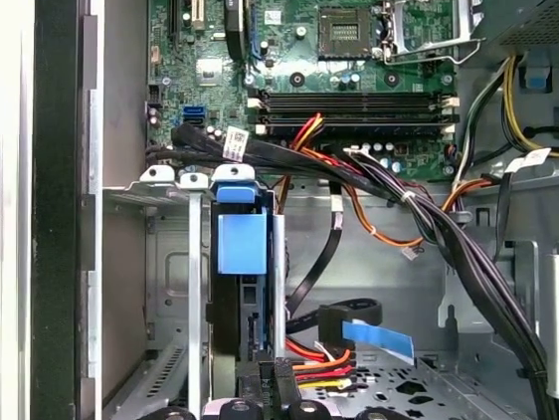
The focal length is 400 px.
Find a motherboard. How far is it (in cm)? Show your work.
Pixel: (255, 54)
Edge pixels: (149, 78), (455, 78)
Size in the image = 455 - 149 = 306 px
True size ≈ 24.2 cm
Distance from the camera = focal length · true size / size in the image = 400 · 24.2 / 306 = 31.6 cm
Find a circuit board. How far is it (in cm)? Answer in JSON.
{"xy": [312, 30], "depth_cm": 31.5}
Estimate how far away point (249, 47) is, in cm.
30.0
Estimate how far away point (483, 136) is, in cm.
31.5
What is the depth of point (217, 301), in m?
0.177
